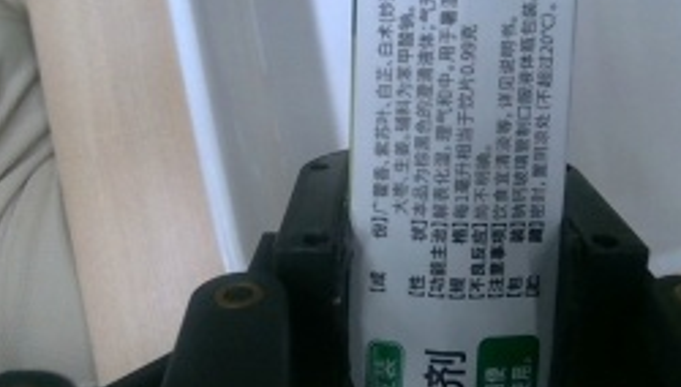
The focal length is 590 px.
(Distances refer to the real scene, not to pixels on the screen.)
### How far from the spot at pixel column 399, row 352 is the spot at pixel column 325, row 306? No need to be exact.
14mm.

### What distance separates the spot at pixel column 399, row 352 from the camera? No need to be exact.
85mm.

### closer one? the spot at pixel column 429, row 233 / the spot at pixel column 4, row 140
The spot at pixel column 429, row 233.

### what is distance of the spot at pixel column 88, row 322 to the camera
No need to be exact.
322mm.

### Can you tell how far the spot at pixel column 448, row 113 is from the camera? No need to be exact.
80mm.

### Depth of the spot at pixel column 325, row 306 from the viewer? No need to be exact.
80mm.

